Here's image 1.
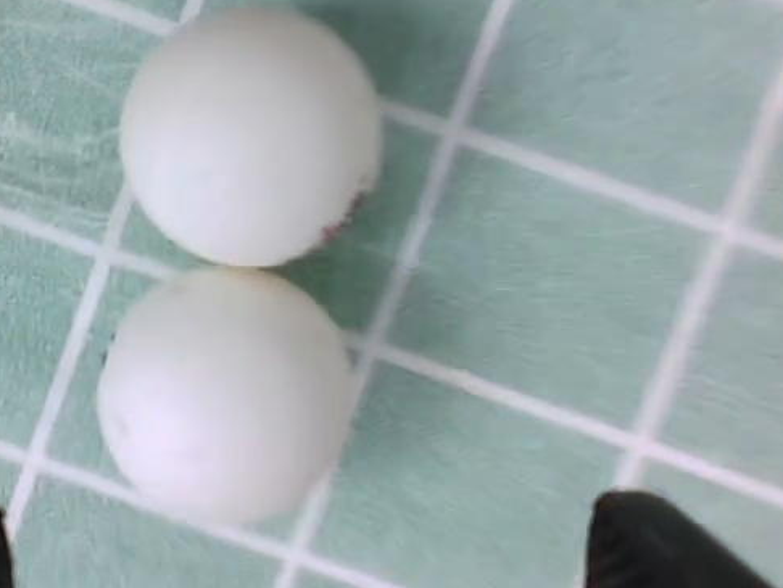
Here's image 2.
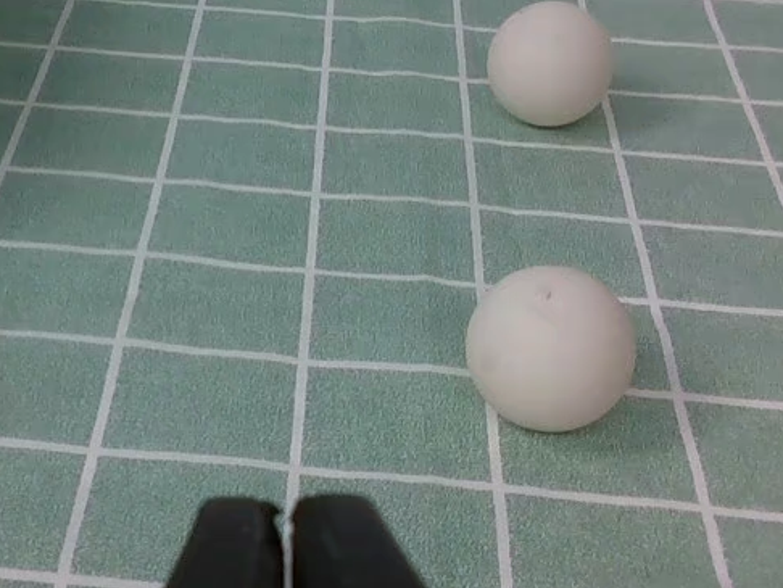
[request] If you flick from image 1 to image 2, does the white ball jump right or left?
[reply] Right
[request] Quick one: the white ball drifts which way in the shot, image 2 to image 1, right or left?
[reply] Left
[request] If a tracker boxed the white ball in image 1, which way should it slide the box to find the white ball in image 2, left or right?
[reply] Right
